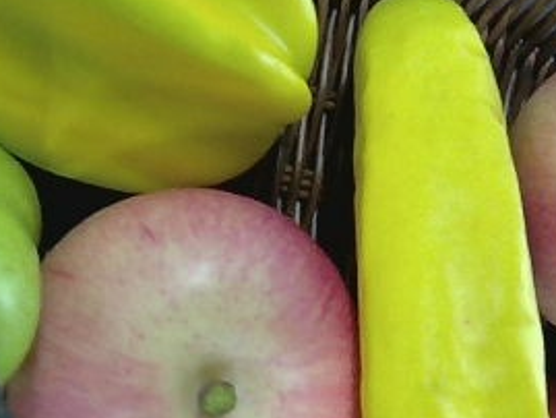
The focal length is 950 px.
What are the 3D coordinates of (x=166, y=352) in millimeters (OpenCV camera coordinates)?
(-22, 28, 187)

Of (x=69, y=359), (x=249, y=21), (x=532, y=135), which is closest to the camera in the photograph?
(x=69, y=359)

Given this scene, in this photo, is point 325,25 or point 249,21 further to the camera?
point 325,25

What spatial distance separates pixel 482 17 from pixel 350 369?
0.128 meters

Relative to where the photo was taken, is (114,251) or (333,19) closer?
(114,251)

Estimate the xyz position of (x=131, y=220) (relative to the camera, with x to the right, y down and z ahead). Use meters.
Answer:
(-0.031, 0.002, 0.197)

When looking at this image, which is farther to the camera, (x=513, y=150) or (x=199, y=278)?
(x=513, y=150)

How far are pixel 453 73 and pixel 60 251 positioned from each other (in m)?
0.096

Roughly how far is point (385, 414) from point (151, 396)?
4.6cm

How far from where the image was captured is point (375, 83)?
0.225 metres

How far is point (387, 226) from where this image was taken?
199 millimetres

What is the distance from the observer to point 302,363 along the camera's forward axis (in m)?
0.195

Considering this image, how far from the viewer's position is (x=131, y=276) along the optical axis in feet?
0.618

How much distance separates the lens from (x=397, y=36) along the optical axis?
0.756 ft

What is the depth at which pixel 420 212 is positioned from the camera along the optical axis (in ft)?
0.646

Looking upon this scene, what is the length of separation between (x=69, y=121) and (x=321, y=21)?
0.306ft

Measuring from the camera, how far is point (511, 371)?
18.4cm

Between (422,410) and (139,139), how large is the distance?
84mm

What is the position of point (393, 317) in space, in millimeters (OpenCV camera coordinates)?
(23, 22, 190)

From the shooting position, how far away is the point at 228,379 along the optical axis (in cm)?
19.2

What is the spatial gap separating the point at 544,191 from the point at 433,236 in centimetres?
4.8

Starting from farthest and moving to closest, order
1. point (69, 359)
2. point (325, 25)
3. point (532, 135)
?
point (325, 25), point (532, 135), point (69, 359)

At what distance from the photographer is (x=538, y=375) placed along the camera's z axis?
18.6 centimetres
